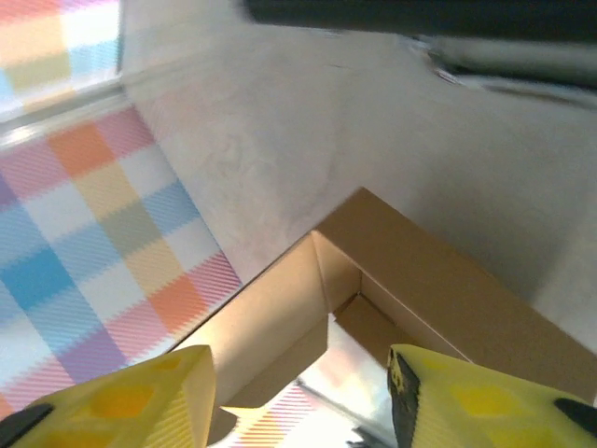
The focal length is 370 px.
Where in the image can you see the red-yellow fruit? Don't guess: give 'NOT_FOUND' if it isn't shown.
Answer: NOT_FOUND
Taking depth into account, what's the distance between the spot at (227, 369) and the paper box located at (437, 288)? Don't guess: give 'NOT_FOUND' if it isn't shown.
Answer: I'd say 17.0 centimetres.
